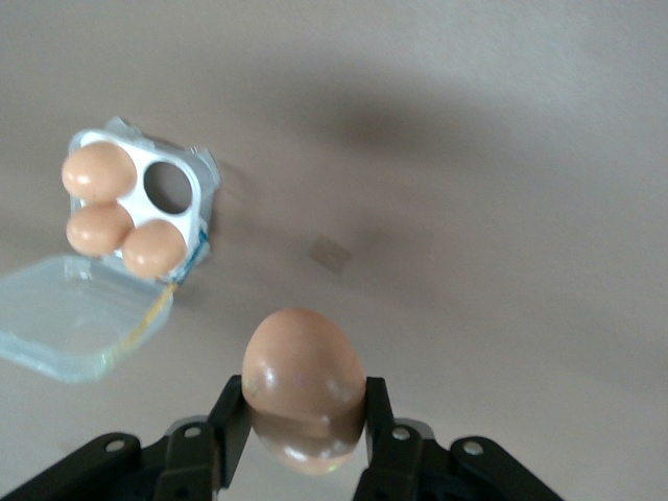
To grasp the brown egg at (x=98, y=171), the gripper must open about 4.7 centimeters.
